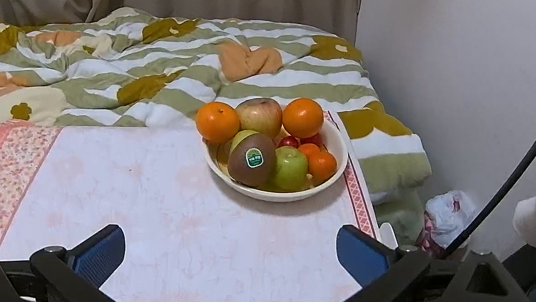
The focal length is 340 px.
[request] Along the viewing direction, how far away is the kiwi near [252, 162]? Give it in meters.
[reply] 0.382 meters.
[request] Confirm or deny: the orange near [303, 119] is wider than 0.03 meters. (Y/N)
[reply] Y.
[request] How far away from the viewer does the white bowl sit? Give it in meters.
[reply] 0.470 meters.
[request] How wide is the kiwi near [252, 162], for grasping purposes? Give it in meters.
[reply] 0.051 meters.
